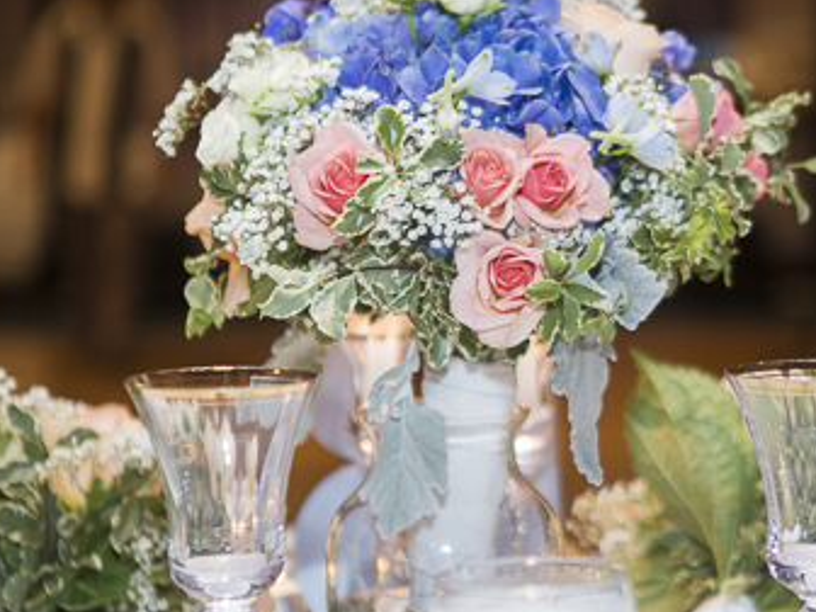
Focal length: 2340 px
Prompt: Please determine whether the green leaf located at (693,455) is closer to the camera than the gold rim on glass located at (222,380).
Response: No

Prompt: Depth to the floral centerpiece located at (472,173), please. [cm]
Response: Close to 94.3 centimetres.

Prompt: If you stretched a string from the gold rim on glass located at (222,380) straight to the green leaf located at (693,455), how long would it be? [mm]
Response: 248 millimetres

